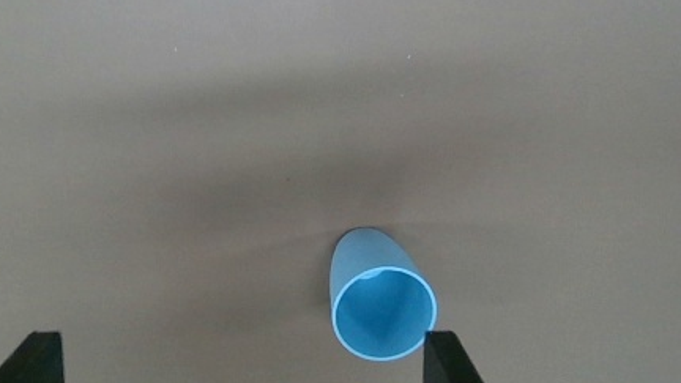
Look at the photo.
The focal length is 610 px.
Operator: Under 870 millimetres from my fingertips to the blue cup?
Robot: yes
